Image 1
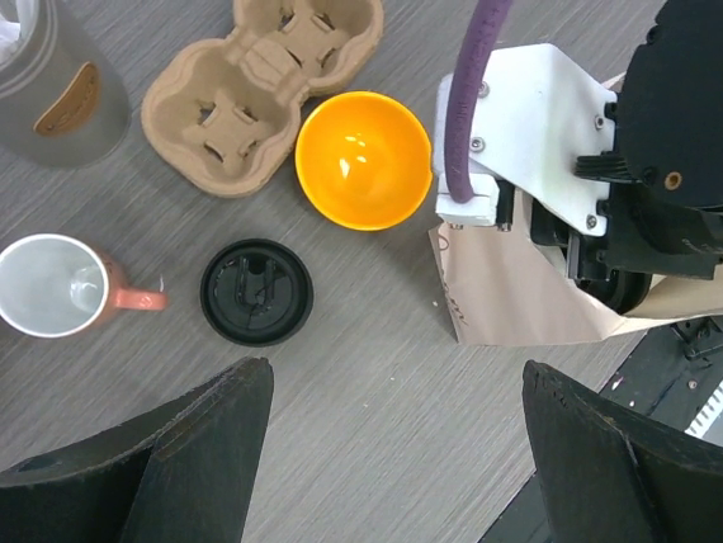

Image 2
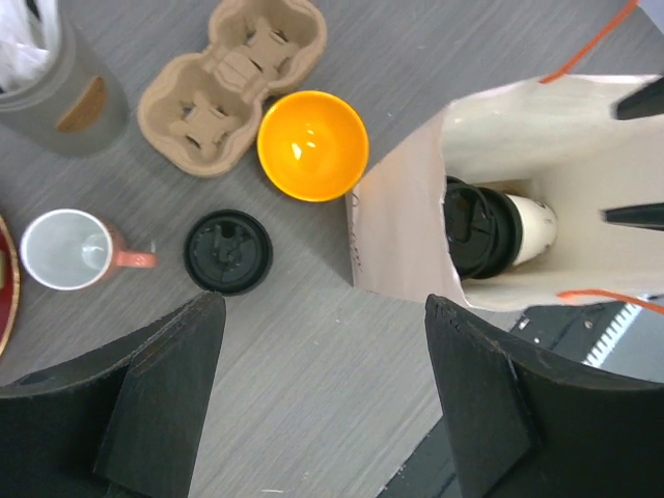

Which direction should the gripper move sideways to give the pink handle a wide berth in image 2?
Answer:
right
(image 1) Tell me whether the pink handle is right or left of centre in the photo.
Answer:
left
